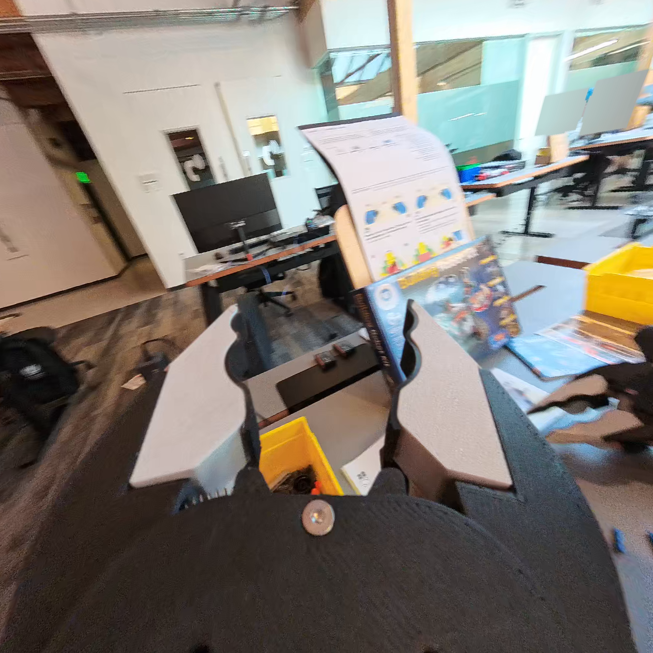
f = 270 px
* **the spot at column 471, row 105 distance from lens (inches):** 183.1
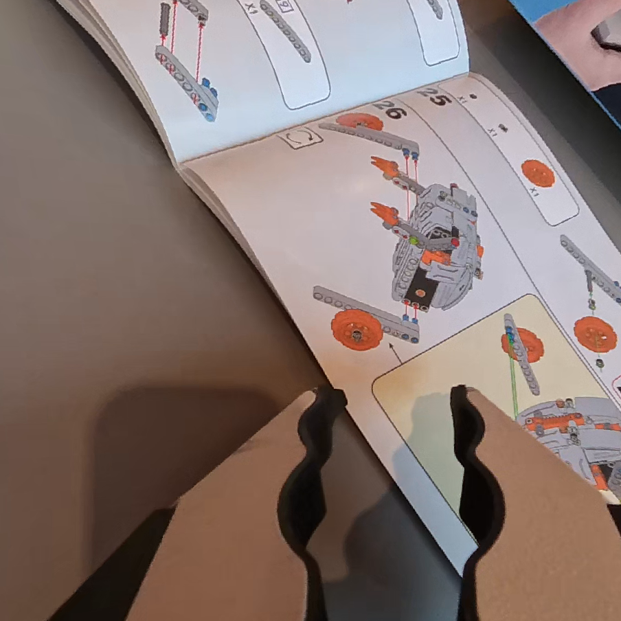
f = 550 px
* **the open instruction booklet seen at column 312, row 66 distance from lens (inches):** 8.1
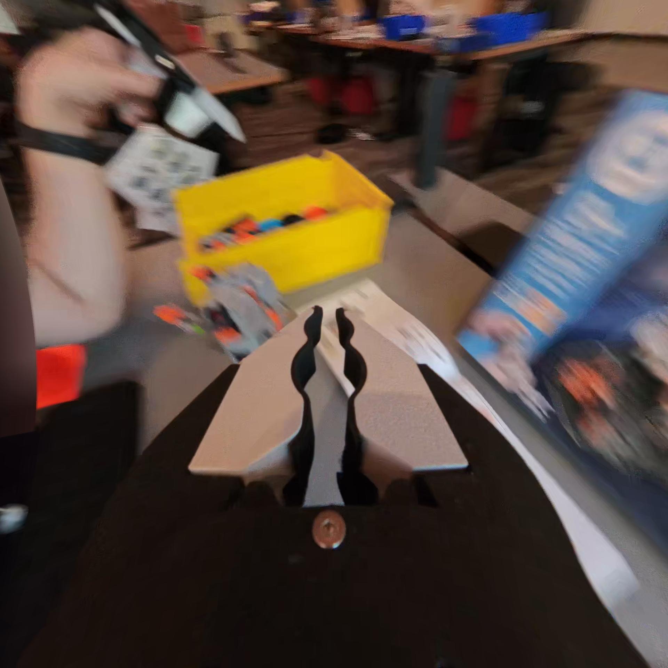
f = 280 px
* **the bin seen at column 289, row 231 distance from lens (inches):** 13.9
